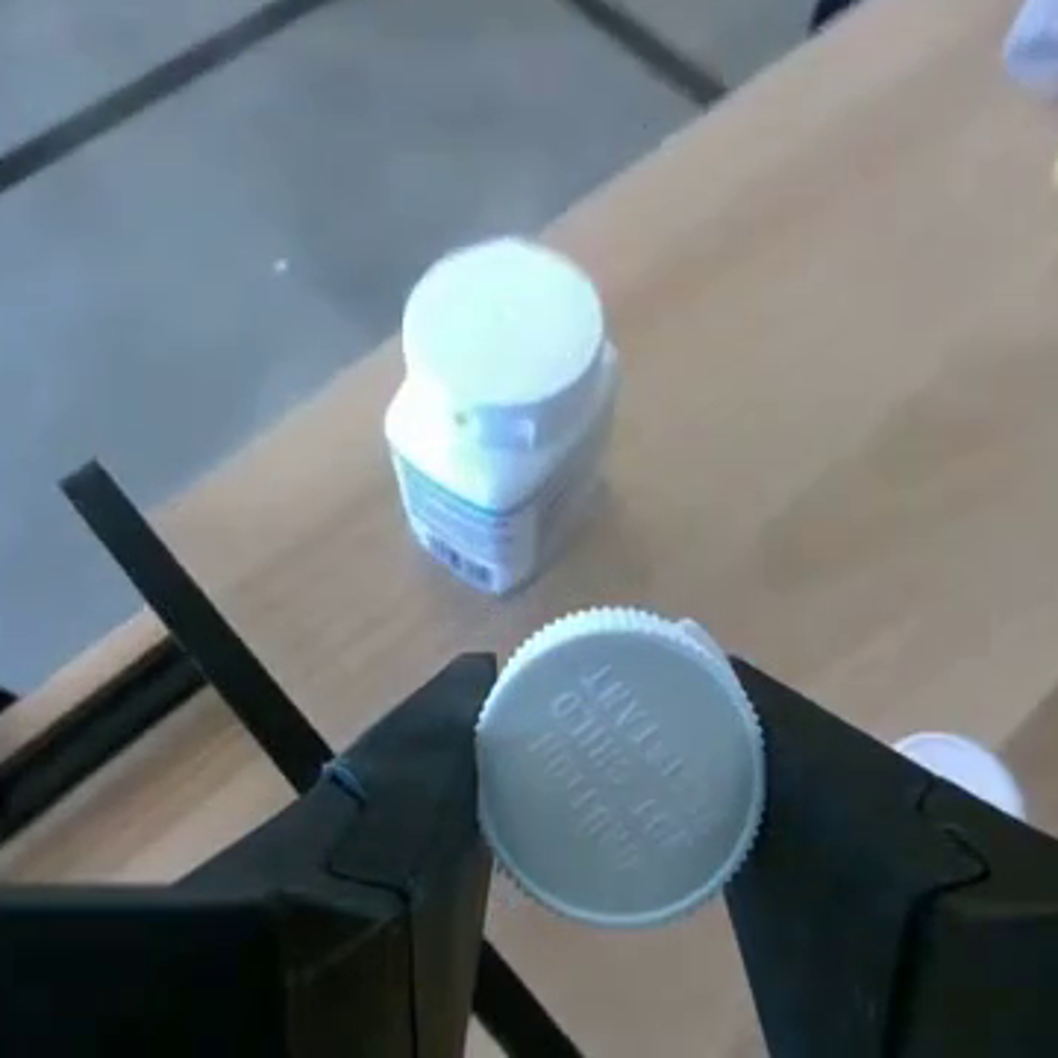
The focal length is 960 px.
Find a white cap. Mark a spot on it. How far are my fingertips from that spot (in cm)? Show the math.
Where the fingertips would meet: at (614, 703), depth ~ 11.0 cm
White cap: at (615, 733), depth ~ 8.4 cm
Ahead = object depth - fingertip depth = 8.4 - 11.0 = -2.6 cm
Right of the fingertips ~ -0.2 cm
Down from the fingertips ~ -0.2 cm
Straight-line distance = sqrt(ahead**2 + right**2 + down**2) = sqrt((-2.6)**2 + (-0.2)**2 + (-0.2)**2) = 2.6 cm
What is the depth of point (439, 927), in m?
0.067
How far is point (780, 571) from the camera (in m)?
0.254
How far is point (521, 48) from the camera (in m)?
1.690
